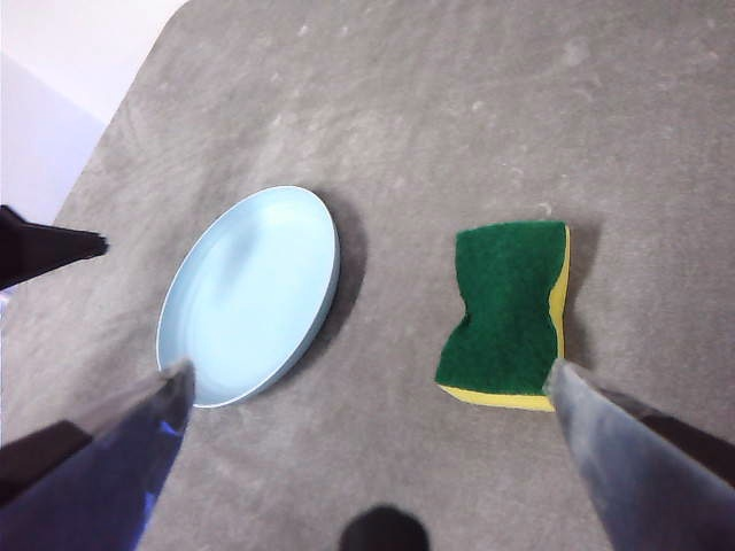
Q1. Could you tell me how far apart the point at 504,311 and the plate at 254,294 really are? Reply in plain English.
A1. From the point at 504,311 to the plate at 254,294 it is 25.0 centimeters.

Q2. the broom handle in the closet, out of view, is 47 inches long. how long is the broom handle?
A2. the broom handle is 47 inches long.

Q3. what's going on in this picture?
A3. a light blue plate and a green and yellow sponge sit on a grayish surface, with a gripper's open fingers at the bottom.

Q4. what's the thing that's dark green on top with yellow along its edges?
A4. it's a sponge.

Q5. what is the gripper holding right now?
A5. nothing, it's empty

